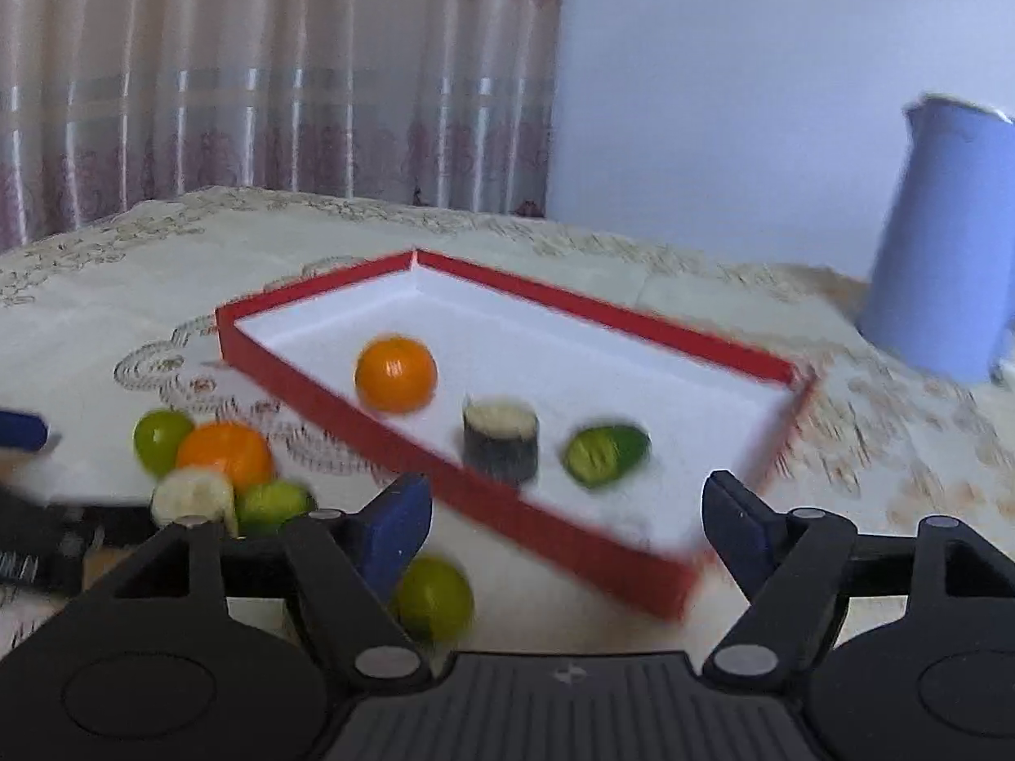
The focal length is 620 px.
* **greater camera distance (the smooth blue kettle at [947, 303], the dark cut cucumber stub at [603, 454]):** the smooth blue kettle
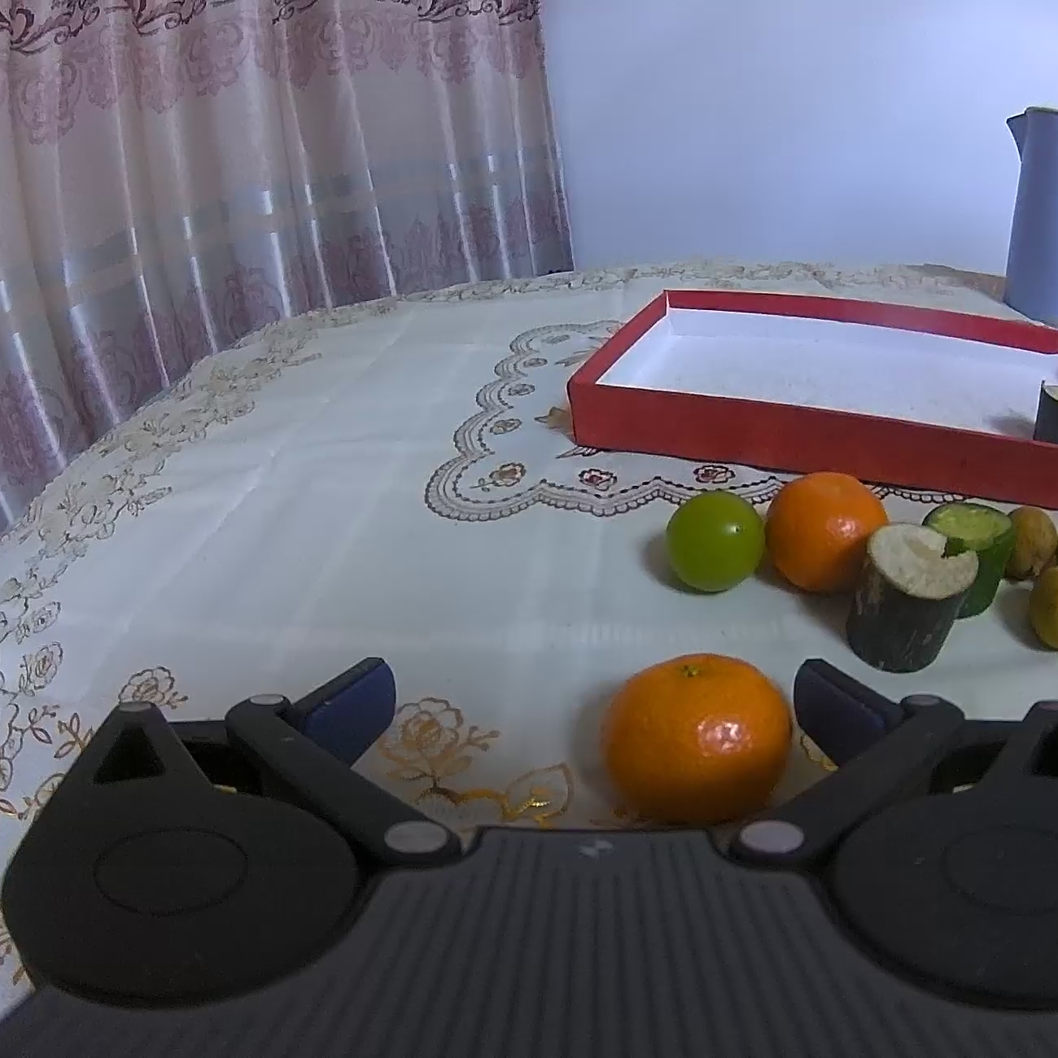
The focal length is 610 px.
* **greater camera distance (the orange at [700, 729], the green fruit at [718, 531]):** the green fruit
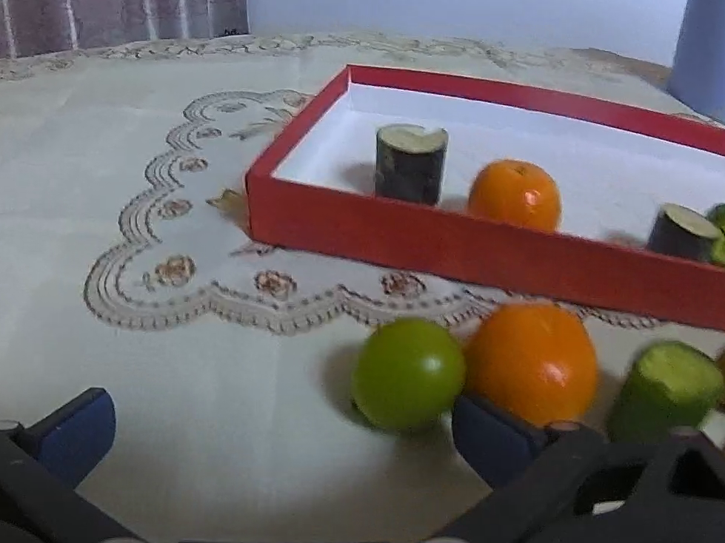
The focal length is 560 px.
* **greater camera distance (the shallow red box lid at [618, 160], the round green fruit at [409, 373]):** the shallow red box lid
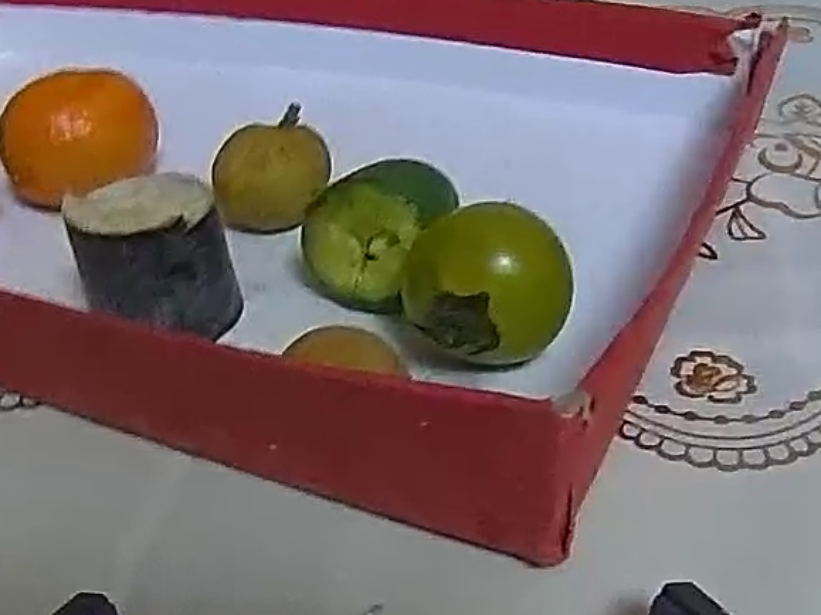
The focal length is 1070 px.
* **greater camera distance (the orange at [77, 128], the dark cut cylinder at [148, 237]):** the orange
